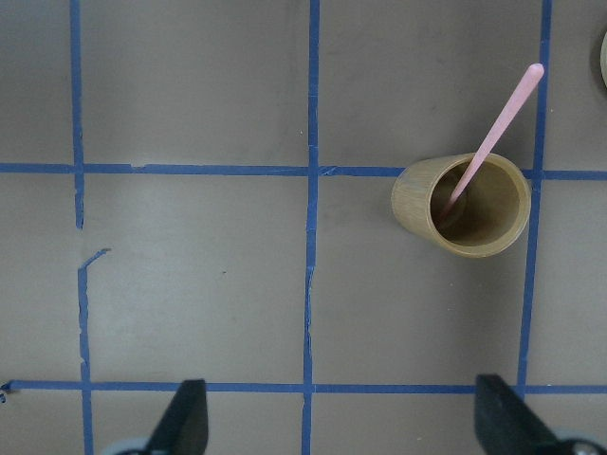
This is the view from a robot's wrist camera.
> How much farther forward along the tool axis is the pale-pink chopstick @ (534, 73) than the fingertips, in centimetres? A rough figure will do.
10 centimetres
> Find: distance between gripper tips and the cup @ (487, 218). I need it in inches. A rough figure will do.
12 inches
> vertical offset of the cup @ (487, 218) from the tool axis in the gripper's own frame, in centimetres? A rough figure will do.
up: 4 centimetres
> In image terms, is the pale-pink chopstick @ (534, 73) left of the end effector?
no
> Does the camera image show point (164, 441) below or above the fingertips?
below
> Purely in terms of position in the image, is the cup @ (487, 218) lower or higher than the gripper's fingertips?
higher
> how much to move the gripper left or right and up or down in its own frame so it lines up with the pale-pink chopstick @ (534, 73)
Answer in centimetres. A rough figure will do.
right: 12 centimetres and up: 13 centimetres
